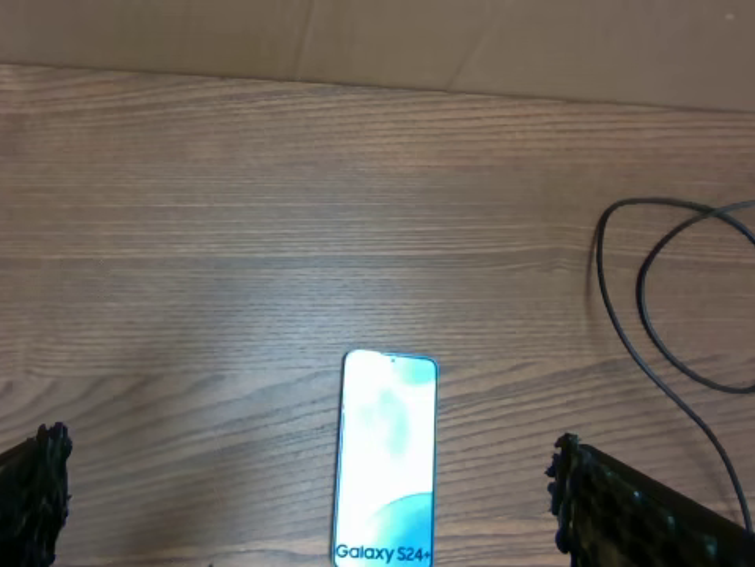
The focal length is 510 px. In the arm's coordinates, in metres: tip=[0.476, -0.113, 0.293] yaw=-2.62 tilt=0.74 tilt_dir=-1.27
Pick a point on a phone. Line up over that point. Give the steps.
Phone: at (383, 526)
Spot straight below the gripper: (234, 433)
Gap right in the picture ≈ 0.110 m
Gap up in the picture ≈ -0.065 m
Picture right, in the arm's axes = (cos(yaw), sin(yaw)) = (cos(-2.62), sin(-2.62)) = (-0.867, -0.498)
Picture up, in the arm's axes = (-sin(yaw), cos(yaw)) = (0.498, -0.867)
Move = gap right × picture right + gap up × picture up = 0.110 × (-0.867, -0.498) + (-0.065) × (0.498, -0.867) = (-0.128, 0.002) m
Target = tip + move = (0.476, -0.113) + (-0.128, 0.002) = (0.348, -0.111) m
Length of the move = √((-0.128)² + 0.002²) = 0.128 m
Lined up already (within 0.02 m)? 0.128 ≥ 0.02, so no
